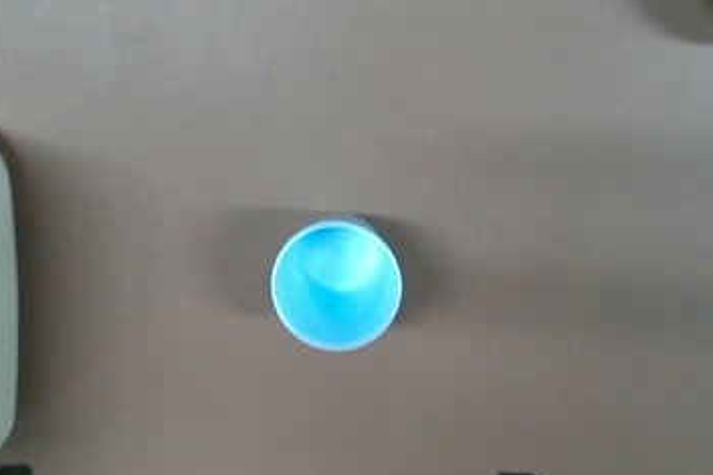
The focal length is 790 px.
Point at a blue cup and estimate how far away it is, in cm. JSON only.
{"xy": [338, 279], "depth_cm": 53.2}
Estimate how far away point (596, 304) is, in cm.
53.4
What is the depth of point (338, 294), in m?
0.531
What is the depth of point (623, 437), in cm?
55.1
